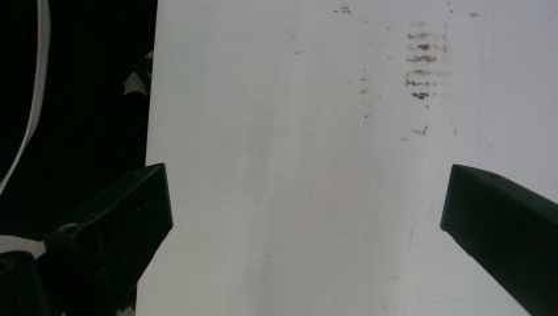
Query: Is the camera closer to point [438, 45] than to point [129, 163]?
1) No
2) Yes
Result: 2
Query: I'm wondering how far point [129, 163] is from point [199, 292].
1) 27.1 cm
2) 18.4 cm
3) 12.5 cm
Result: 2
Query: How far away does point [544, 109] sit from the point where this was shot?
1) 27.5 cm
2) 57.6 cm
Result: 1
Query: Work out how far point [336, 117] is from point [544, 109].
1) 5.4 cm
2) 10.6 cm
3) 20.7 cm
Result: 3
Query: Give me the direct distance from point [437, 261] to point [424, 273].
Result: 1.7 cm
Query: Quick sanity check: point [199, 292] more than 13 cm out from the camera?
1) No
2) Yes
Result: 2
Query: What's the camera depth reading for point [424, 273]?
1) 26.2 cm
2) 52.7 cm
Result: 1
